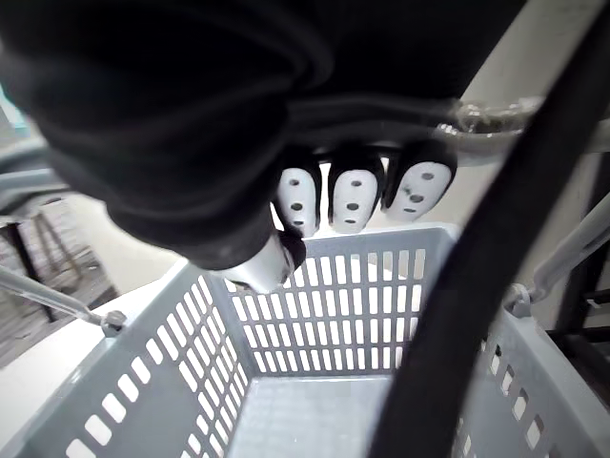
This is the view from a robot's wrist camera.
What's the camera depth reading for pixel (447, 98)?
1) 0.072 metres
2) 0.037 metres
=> 1
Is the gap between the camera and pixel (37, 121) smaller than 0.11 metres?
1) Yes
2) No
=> 1
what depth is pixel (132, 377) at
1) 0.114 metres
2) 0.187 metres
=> 2
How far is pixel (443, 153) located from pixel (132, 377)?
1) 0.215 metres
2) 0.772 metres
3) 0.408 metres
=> 1
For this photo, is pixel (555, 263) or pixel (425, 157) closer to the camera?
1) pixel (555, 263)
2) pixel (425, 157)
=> 2
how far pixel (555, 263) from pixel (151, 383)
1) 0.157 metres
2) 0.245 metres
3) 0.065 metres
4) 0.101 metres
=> 2
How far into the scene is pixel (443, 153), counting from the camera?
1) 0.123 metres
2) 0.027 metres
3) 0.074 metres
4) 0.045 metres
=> 3
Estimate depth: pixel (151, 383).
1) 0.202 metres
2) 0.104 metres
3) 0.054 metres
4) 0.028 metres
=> 1
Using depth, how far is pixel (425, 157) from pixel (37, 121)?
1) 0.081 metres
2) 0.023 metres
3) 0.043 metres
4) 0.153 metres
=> 1
